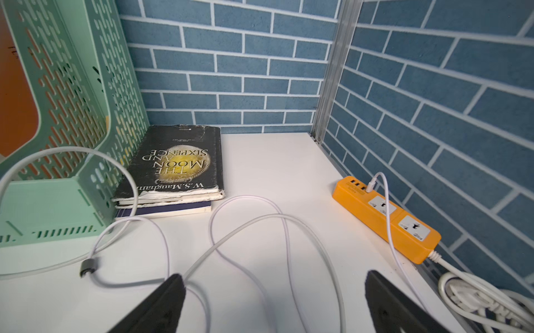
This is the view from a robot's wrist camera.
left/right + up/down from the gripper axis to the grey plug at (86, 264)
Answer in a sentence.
The sideways and vertical offset from the gripper's axis to the grey plug at (86, 264) is 212 mm to the left and 96 mm down.
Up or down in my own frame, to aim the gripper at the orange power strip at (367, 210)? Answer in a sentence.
To aim directly at the orange power strip at (367, 210), the end effector must shift, in its own frame, down.
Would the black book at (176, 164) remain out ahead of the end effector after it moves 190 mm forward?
Yep
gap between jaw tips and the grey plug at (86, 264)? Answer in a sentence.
The straight-line distance between the gripper tips and the grey plug at (86, 264) is 247 mm.
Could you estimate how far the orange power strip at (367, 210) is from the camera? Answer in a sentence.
From the viewpoint of this photo, the orange power strip at (367, 210) is 311 mm away.
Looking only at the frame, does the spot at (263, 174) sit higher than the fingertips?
Yep.
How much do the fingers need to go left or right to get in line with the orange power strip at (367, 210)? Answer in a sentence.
I need to move sideways to line up with the orange power strip at (367, 210), and the move is 160 mm to the right.
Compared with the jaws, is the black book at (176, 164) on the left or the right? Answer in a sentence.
For alignment with the black book at (176, 164), the direction of travel is left.
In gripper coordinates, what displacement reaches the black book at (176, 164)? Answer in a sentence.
Using the gripper's own axes, the move from the fingertips to the black book at (176, 164) is 170 mm to the left, 49 mm down and 242 mm forward.
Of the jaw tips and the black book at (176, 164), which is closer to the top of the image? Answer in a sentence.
The black book at (176, 164) is closer to the top edge than the jaw tips.
